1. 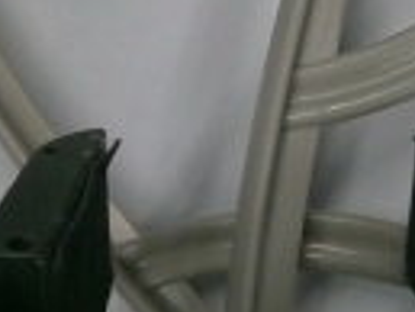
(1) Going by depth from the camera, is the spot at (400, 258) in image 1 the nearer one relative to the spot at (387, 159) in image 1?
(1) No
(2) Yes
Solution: 2
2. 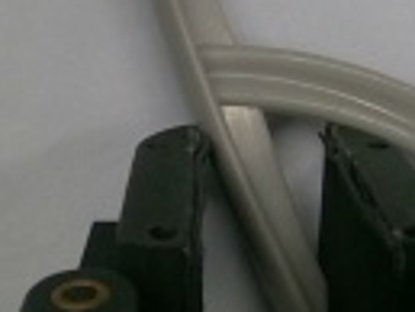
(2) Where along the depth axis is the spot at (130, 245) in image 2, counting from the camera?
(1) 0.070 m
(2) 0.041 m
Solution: 1
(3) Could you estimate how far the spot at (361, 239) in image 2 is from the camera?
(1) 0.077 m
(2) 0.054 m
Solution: 1
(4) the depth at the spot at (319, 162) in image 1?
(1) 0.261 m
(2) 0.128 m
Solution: 2
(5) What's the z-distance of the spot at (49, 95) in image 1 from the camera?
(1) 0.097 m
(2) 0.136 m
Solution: 2
